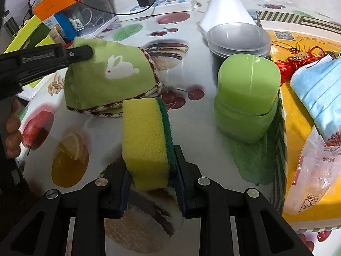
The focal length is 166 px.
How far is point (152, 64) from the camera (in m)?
0.206
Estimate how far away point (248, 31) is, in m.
0.136
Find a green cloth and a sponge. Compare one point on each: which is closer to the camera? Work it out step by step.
Green cloth: at (111, 78), depth ~ 19.5 cm
Sponge: at (146, 138), depth ~ 8.9 cm
Compare the depths: 8.9 < 19.5
Closer: sponge
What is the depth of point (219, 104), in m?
0.120
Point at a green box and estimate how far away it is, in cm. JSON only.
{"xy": [248, 100], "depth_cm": 9.4}
